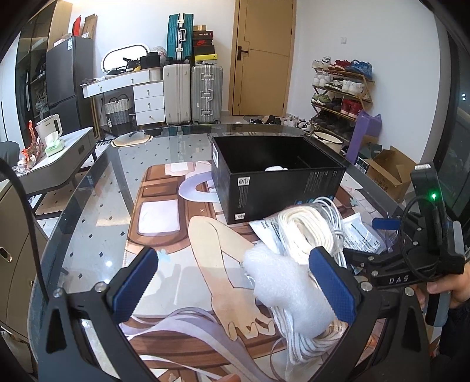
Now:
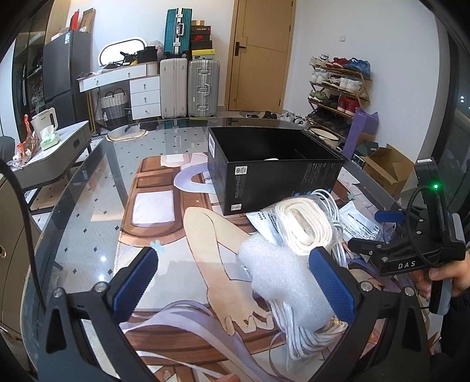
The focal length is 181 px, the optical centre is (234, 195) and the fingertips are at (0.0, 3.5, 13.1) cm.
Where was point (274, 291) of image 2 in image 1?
[274, 299]
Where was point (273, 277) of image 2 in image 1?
[273, 286]
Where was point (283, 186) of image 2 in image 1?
[285, 194]
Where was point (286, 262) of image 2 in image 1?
[287, 272]
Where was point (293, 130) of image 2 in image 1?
[296, 137]
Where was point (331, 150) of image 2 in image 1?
[333, 157]
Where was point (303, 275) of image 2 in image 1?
[303, 285]
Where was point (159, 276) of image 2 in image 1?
[165, 283]
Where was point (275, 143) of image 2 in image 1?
[278, 151]
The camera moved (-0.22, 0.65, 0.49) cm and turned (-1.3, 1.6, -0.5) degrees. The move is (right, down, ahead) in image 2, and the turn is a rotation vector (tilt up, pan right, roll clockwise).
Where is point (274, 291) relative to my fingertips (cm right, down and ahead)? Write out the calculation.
In image 1: (274, 299)
Lens distortion: too large to triangulate
Depth: about 12.3 cm
Right of the camera: about 3.1 cm
Down from the camera: about 7.4 cm
From the fingertips = (right, down, depth) - fingertips = (3.1, 7.4, 12.3) - (0.0, 3.5, 13.1) = (3.1, 3.9, -0.8) cm
Is that point where the fingertips would close? no
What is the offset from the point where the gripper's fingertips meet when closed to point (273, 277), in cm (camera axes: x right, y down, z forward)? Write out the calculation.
In image 1: (273, 286)
Lens distortion: too large to triangulate
Depth: about 12.6 cm
Right of the camera: about 3.0 cm
Down from the camera: about 6.3 cm
From the fingertips = (right, down, depth) - fingertips = (3.0, 6.3, 12.6) - (0.0, 3.5, 13.1) = (3.0, 2.8, -0.5) cm
Is that point where the fingertips would close? no
